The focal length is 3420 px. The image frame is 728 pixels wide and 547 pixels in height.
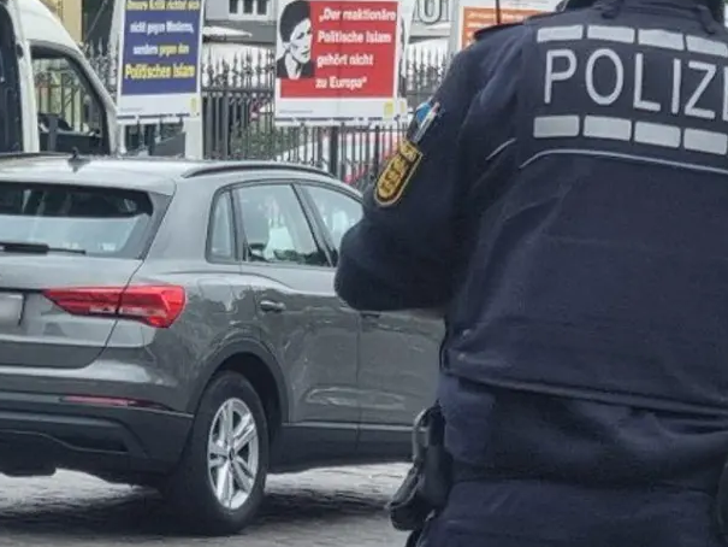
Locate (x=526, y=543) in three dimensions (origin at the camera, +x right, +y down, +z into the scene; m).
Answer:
(0.21, 0.35, 4.49)

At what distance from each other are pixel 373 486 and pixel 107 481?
203cm

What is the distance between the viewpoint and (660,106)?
466 cm

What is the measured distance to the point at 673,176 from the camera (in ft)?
15.2

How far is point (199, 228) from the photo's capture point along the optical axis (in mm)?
13803

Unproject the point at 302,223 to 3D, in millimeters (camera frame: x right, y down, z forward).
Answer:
(-260, -212, 14522)

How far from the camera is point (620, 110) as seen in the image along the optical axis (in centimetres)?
464

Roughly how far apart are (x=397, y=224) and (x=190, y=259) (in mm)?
8973

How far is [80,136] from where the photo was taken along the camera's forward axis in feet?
83.0

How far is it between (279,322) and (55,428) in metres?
1.18

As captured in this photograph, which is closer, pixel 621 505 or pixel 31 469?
pixel 621 505

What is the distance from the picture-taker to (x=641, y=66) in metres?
4.68

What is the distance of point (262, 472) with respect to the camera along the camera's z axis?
46.3ft

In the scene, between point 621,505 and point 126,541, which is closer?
point 621,505

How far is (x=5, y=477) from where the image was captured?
16.4 meters

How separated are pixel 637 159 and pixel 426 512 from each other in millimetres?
552

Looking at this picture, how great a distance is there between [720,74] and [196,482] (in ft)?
29.5

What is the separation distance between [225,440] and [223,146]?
17319 mm

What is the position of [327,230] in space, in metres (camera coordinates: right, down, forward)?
(-0.15, -0.18, 14.63)

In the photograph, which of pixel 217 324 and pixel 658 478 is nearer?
pixel 658 478

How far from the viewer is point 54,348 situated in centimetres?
1334
